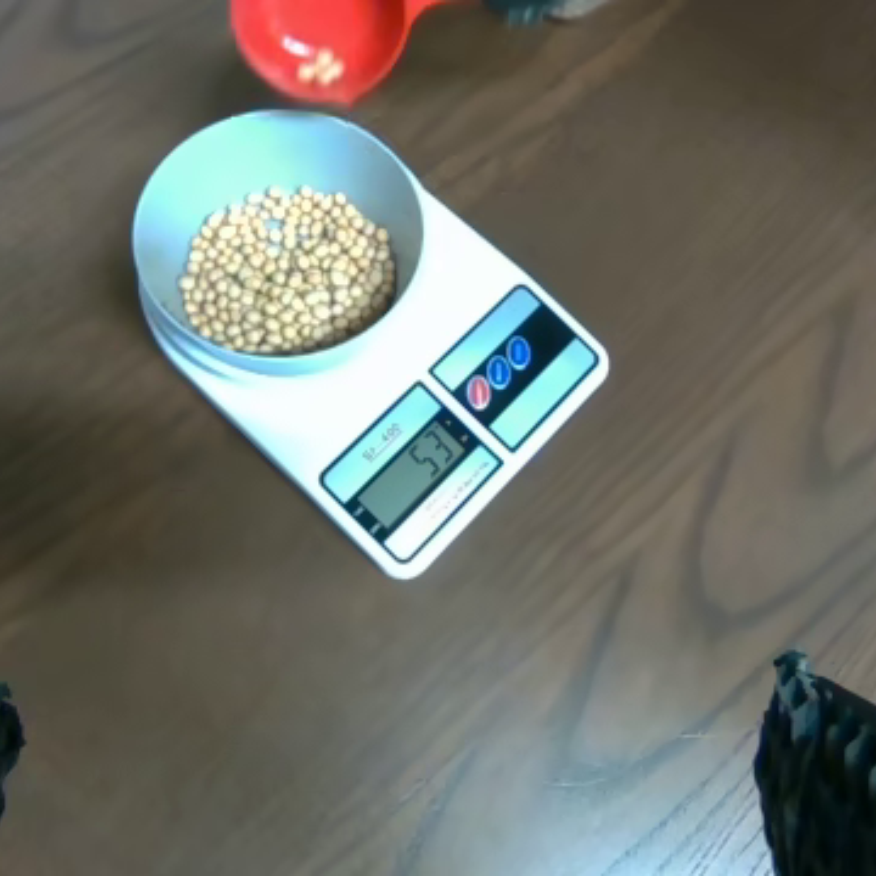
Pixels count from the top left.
the bowl at pixel column 281, row 147 horizontal offset from tool tip (inches) = 2.0 to the left
in-hand camera vertical offset from the tool axis to the bowl at pixel column 281, row 147 (inches) = 1.3 up
measured fingertip distance to the scale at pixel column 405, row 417 (inches) = 10.8
camera range to the bowl at pixel column 281, row 147 (inches) = 14.2
